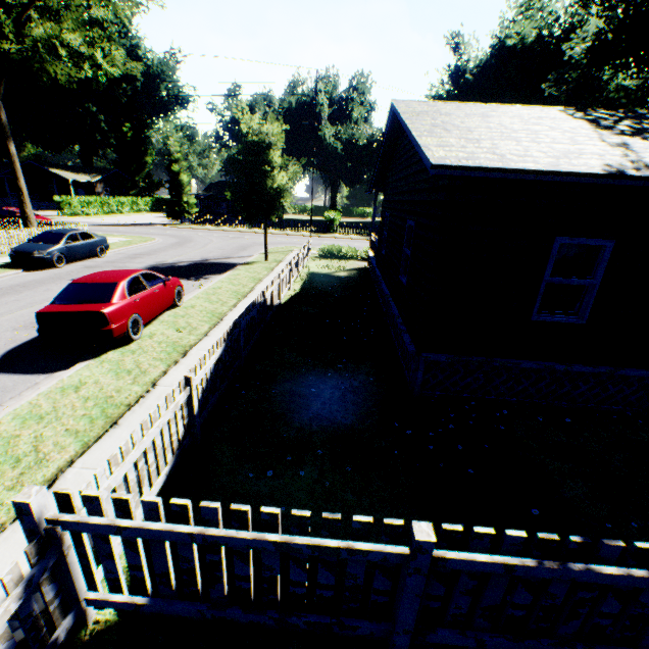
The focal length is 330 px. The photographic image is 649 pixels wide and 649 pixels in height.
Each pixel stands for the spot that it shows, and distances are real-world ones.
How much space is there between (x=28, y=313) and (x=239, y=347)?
26.3 feet

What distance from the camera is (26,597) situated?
253 centimetres

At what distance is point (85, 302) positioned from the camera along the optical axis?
7.93m

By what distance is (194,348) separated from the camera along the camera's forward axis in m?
8.57

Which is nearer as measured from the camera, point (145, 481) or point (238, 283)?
point (145, 481)

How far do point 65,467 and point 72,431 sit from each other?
882mm

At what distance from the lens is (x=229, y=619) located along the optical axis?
304 cm

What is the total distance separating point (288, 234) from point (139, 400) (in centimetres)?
3162

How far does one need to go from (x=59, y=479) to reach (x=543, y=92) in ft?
233

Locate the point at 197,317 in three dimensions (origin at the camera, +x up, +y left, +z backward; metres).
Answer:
(0.22, 4.14, -10.63)

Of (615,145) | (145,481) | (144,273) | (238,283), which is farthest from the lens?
(238,283)

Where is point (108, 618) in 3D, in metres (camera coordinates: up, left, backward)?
(-2.88, 2.11, -3.20)

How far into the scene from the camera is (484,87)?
57.7 meters

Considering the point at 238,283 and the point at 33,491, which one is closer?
the point at 33,491

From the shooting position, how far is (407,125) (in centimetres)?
655

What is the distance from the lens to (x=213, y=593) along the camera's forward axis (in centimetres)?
299

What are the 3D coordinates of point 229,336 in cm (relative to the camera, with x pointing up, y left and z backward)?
(-25, 203, -692)

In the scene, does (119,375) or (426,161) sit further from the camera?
(119,375)

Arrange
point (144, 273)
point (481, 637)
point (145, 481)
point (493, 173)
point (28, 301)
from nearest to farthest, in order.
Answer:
point (481, 637) < point (145, 481) < point (493, 173) < point (144, 273) < point (28, 301)

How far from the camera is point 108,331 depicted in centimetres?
778

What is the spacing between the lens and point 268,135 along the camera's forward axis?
54.8 ft

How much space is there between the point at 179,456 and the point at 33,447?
2.34 metres

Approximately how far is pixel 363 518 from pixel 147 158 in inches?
2895
